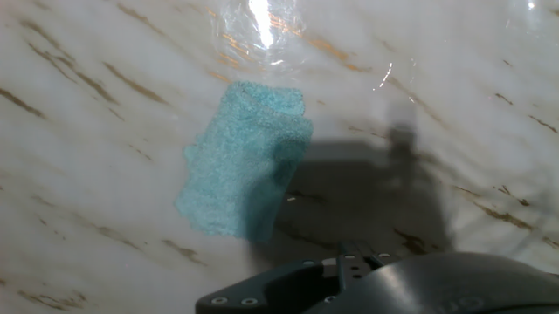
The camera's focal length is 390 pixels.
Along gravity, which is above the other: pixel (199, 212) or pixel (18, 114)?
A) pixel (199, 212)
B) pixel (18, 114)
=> A
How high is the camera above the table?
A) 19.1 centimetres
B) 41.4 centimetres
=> B
